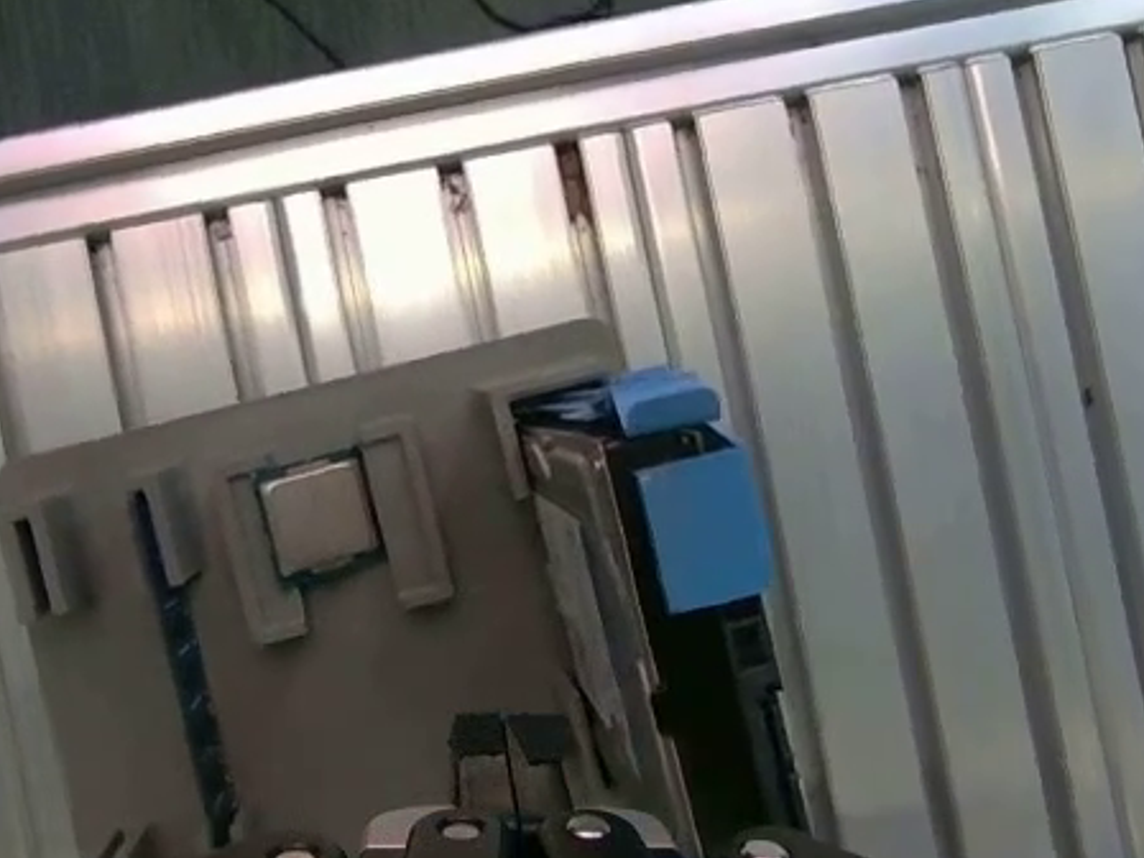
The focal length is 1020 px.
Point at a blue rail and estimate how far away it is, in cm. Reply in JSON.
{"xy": [690, 511], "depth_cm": 17.9}
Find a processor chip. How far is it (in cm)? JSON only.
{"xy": [315, 511], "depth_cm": 31.8}
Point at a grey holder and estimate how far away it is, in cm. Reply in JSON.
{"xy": [371, 718], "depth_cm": 32.6}
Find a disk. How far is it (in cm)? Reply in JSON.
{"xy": [644, 588], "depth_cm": 18.2}
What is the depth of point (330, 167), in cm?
33.9
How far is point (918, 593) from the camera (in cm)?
33.9
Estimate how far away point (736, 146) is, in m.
0.342
